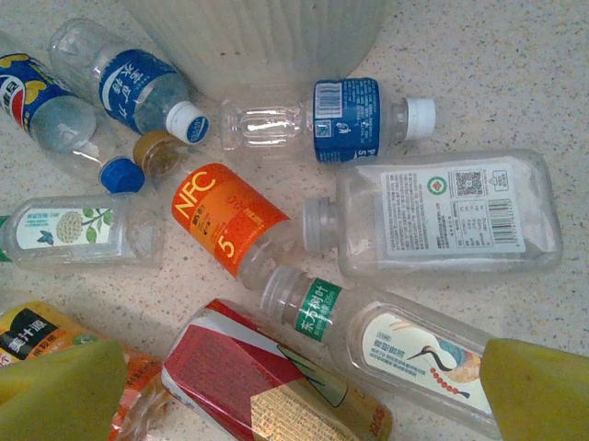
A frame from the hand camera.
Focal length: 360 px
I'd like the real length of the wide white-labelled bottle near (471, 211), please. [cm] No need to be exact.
16 centimeters
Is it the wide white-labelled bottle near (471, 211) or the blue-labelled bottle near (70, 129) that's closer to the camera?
The wide white-labelled bottle
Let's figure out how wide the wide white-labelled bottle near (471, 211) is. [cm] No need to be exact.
8 centimeters
